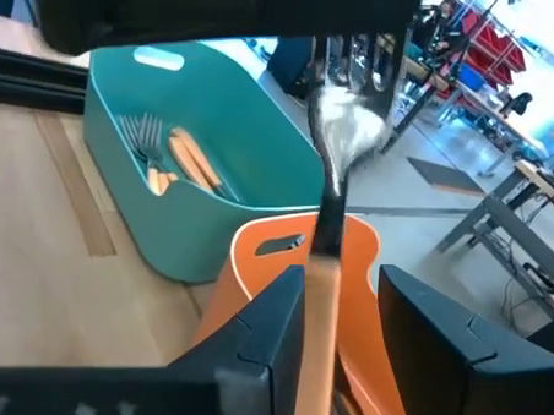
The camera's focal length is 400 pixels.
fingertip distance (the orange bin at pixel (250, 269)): 227mm.
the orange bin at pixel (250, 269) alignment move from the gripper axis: Left: 62mm, down: 98mm.
